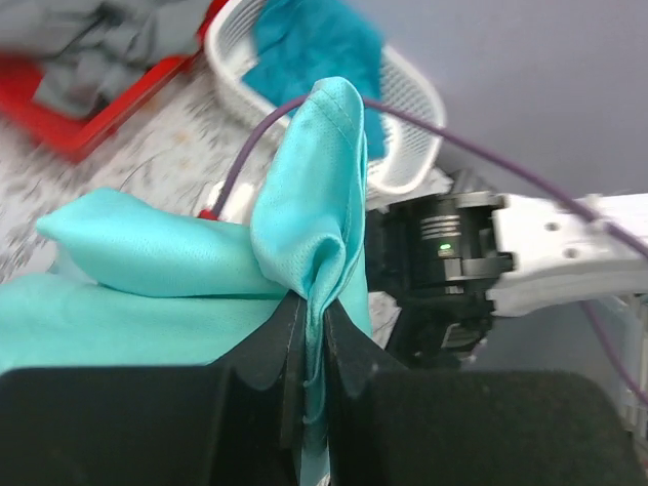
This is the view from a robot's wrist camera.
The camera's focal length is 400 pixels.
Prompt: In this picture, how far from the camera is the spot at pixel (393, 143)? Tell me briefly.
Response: It's 698 mm away.

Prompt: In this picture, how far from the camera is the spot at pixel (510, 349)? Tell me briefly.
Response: It's 695 mm away.

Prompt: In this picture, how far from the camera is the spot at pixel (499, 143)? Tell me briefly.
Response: It's 699 mm away.

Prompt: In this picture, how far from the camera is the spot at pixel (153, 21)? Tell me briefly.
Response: It's 477 mm away.

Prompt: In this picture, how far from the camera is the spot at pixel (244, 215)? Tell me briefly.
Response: It's 330 mm away.

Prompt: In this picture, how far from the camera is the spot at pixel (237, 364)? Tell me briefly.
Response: It's 76 mm away.

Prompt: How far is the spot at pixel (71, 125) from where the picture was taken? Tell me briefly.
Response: About 480 mm from the camera.

